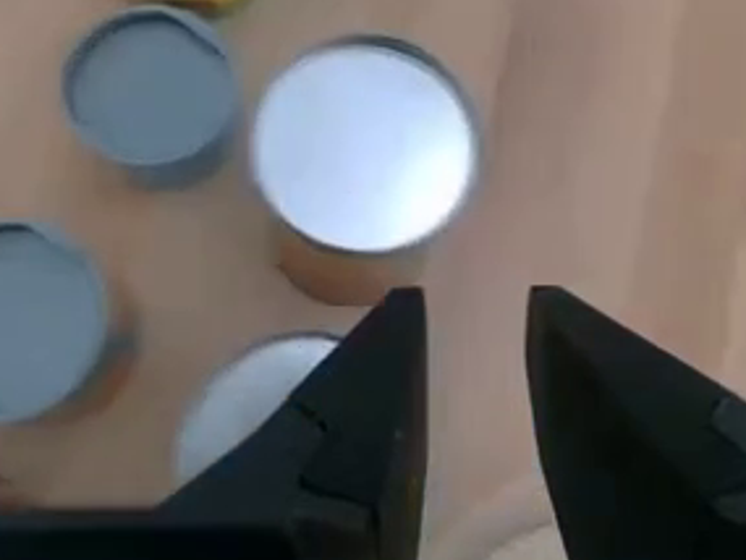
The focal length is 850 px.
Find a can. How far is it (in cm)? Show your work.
Position in the image: (367, 137)
Edge pixels: (252, 170), (477, 170)
Size in pixels = 477 - 252 = 225 px
Actual size ≈ 6.5 cm
Distance = focal length × actual size / size in pixels = 850 × 6.5 / 225 = 24.6 cm
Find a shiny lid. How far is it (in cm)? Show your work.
Position in the image: (244, 391)
Edge pixels: (176, 461), (304, 334)
Size in pixels = √((304 - 176)² + (461 - 334)²) = 180 px
Actual size ≈ 4.7 cm
Distance = focal length × actual size / size in pixels = 850 × 4.7 / 180 = 22.2 cm
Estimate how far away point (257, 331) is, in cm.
32.4
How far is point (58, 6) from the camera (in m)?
0.35
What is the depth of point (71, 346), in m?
0.27
